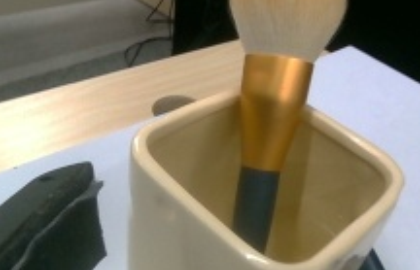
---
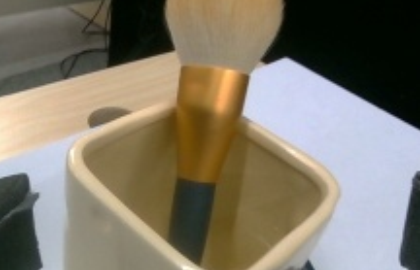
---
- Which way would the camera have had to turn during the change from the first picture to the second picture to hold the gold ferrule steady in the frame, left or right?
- Left
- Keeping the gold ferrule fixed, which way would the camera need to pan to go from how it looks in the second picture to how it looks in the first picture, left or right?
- Left
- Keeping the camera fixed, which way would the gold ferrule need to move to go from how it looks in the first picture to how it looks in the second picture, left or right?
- Left
